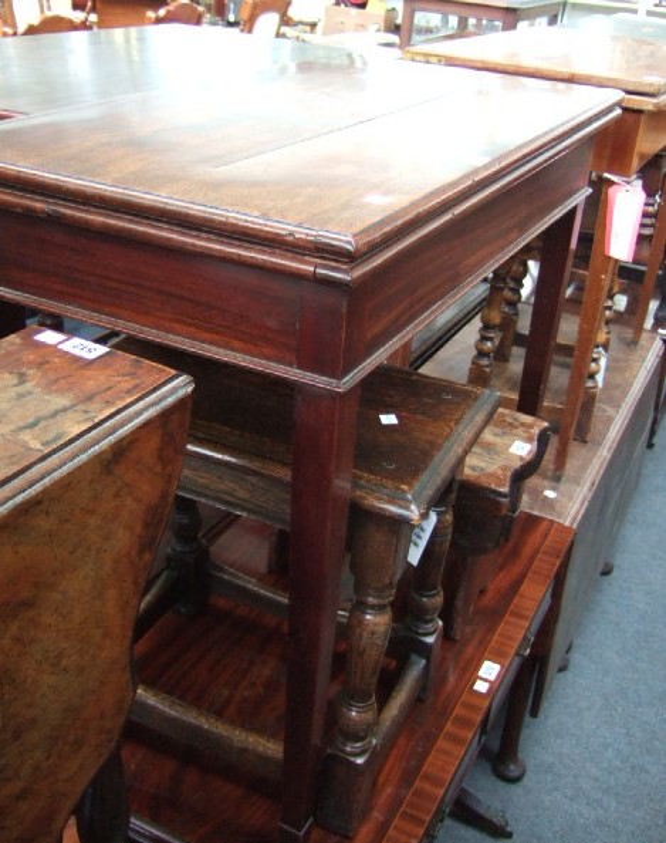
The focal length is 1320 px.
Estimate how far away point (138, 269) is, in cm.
136.7
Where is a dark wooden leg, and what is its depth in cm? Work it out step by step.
Position in the image: (362, 674)
Edges: (340, 833), (382, 518)
Size in the image = sqrt((382 - 340)^2 + (833 - 518)^2) = 318 px
True size: about 38.0 cm
Depth = focal length * true size / size in the image = 1320 * 38.0 / 318 = 157.7 cm
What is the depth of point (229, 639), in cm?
201.9
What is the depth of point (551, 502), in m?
2.337
